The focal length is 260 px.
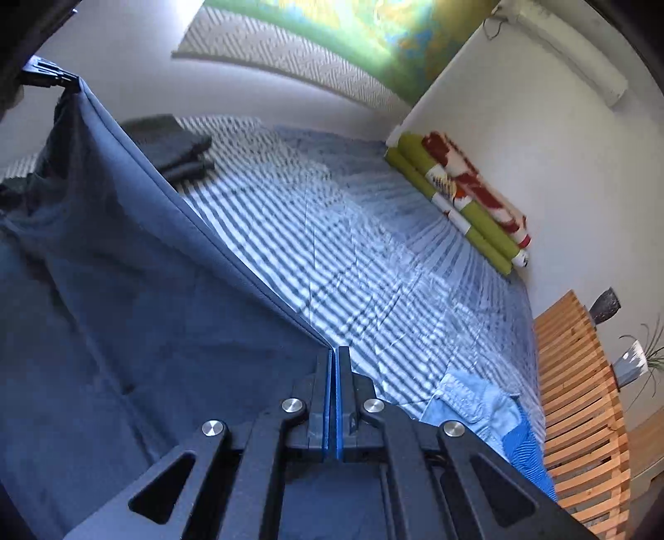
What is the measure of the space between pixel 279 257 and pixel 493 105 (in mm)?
1581

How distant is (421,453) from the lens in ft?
0.17

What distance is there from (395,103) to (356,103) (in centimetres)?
33.4

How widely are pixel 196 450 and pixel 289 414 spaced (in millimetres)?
30

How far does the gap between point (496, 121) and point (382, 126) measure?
0.70m

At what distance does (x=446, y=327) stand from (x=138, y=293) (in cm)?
48.3

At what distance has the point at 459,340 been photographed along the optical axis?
46.1 centimetres

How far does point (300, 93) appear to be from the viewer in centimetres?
72.4

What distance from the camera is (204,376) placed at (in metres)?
0.16

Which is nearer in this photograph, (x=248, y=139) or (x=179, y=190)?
(x=179, y=190)

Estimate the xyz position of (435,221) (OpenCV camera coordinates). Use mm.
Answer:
(401, -266, 926)

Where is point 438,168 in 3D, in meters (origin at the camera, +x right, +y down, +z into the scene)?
(0.474, -0.542, 1.000)

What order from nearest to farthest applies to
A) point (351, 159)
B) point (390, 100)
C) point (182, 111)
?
point (182, 111), point (351, 159), point (390, 100)

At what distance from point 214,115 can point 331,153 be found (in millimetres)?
424

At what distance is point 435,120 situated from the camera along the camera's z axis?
1229mm

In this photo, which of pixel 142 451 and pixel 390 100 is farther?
pixel 390 100

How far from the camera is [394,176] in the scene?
3.403 ft

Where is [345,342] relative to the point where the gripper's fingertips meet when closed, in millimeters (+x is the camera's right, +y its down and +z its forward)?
(15, 31, 197)

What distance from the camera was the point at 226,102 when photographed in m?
0.57

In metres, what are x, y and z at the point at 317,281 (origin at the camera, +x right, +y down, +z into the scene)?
(-0.022, -0.011, 0.372)

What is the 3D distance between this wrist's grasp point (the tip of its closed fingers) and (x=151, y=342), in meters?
0.14

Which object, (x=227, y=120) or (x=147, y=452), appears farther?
(x=227, y=120)

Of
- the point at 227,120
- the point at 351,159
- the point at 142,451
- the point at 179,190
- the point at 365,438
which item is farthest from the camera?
the point at 351,159

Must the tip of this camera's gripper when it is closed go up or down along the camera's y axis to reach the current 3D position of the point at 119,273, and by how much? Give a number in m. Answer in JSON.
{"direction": "up", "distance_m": 0.049}

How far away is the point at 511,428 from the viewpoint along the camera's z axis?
292 mm

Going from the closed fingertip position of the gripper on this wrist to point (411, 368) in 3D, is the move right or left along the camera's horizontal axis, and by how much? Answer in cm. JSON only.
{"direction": "right", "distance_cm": 11.2}

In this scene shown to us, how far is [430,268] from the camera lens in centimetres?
61.5
